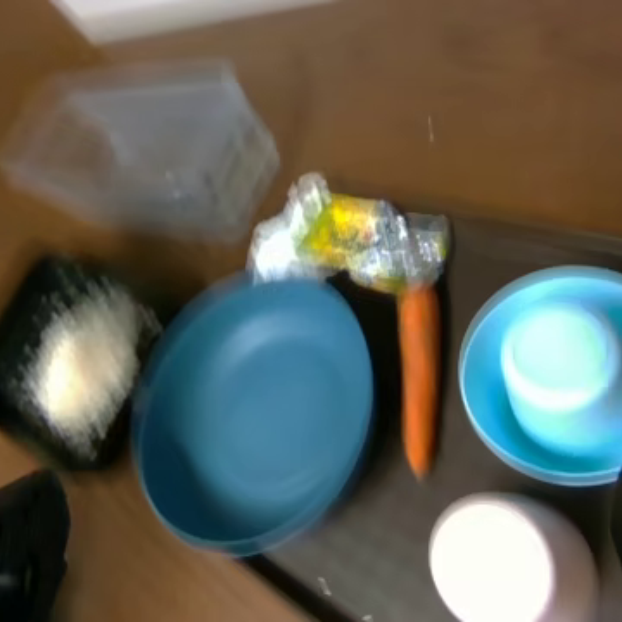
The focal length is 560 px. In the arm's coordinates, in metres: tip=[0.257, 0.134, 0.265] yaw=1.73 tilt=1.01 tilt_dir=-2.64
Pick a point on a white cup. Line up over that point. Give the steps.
White cup: at (510, 558)
Spot straight below the gripper: (531, 573)
Gap right in the image ~ -0.008 m
Gap up in the image ~ 0.005 m
Image right, in the arm's axes = (cos(yaw), sin(yaw)) = (cos(1.73), sin(1.73)) = (-0.159, 0.987)
Image up, in the arm's axes = (-sin(yaw), cos(yaw)) = (-0.987, -0.159)
Move = gap right * image right + gap up * image up = -0.008 * (-0.159, 0.987) + 0.005 * (-0.987, -0.159) = (-0.004, -0.009) m
Goal = tip + move = (0.257, 0.134) + (-0.004, -0.009) = (0.253, 0.125) m
Length of the move = sqrt((-0.004)**2 + (-0.009)**2) = 0.010 m
Already lined up (within 0.02 m)? 0.010 < 0.02, so yes
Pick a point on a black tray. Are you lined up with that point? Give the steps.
Black tray: at (353, 572)
Spot straight below the gripper: (531, 573)
Gap right in the image ~ -0.126 m
Gap up in the image ~ 0.006 m
Image right, in the arm's axes = (cos(yaw), sin(yaw)) = (cos(1.73), sin(1.73)) = (-0.159, 0.987)
Image up, in the arm's axes = (-sin(yaw), cos(yaw)) = (-0.987, -0.159)
Move = gap right * image right + gap up * image up = -0.126 * (-0.159, 0.987) + 0.006 * (-0.987, -0.159) = (0.014, -0.125) m
Goal = tip + move = (0.257, 0.134) + (0.014, -0.125) = (0.271, 0.009) m
Length of the move = sqrt(0.014**2 + (-0.125)**2) = 0.126 m
Lined up (within 0.02 m)? 0.126 >= 0.02, so no
